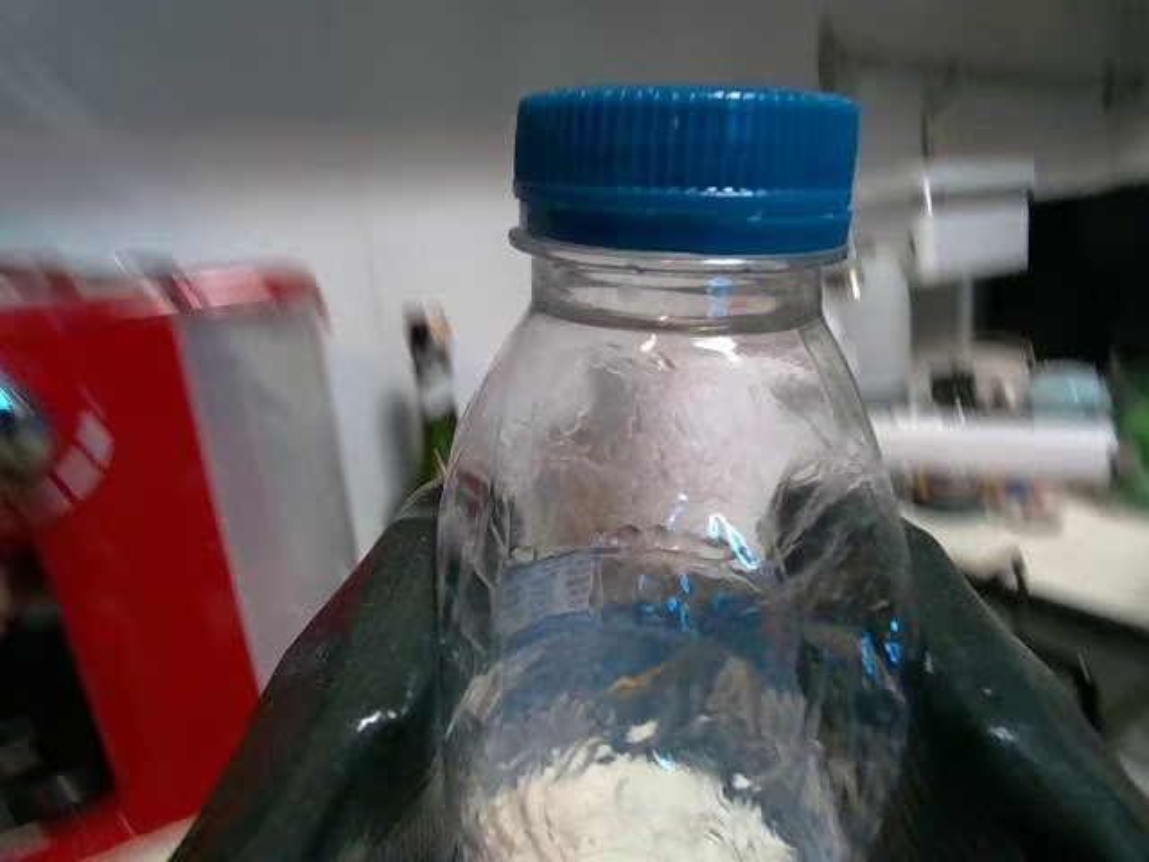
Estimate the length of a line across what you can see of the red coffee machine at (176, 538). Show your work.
Actual size ≈ 25.2 cm
Edges: (176, 272), (176, 818)
Size in pixels = 818 - 272 = 546 px
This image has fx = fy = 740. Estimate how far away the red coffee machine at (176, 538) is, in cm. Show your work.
Distance from the camera = focal length · actual size / size in pixels = 740 · 25.2 / 546 = 34.2 cm
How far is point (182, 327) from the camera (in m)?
0.321
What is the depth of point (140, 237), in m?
0.511
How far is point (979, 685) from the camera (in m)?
0.060
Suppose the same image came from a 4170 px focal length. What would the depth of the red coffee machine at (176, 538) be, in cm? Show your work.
Distance from the camera = focal length · actual size / size in pixels = 4170 · 25.2 / 546 = 192.5 cm
